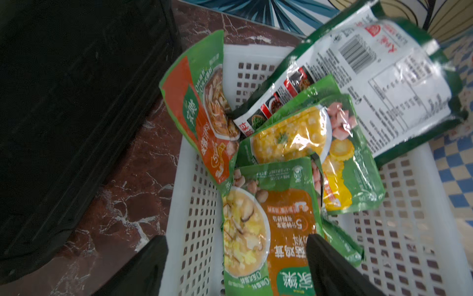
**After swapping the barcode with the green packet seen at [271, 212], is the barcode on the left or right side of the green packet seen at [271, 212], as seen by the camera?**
left

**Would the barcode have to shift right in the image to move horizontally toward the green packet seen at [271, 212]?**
no

